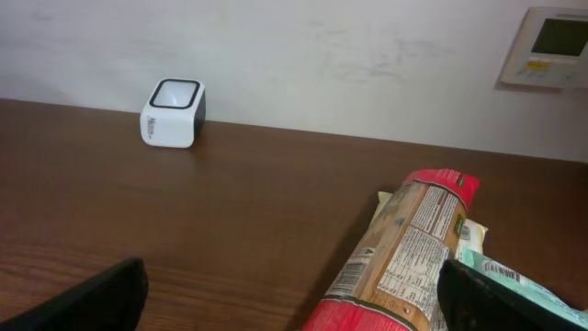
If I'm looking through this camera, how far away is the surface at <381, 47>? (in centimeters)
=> about 54.0 cm
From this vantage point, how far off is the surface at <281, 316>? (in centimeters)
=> about 26.3 cm
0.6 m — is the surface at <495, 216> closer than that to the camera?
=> yep
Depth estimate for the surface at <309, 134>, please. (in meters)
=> about 0.613 m
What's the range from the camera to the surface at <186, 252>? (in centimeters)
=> about 31.8 cm
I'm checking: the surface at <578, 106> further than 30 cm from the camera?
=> yep
